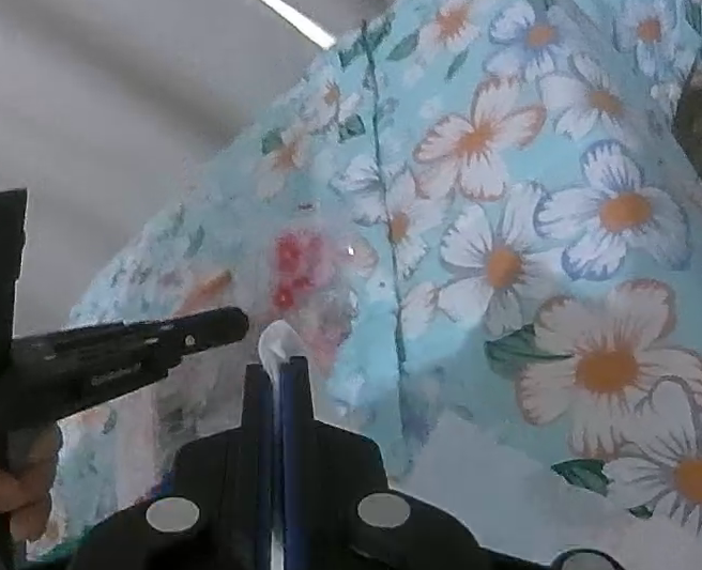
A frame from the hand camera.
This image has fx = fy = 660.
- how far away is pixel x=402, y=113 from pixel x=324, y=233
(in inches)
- roughly 3.3 inches
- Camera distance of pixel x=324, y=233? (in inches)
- roughly 14.0 inches
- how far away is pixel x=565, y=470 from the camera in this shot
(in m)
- roughly 0.205 meters
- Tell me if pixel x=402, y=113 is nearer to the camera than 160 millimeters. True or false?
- false
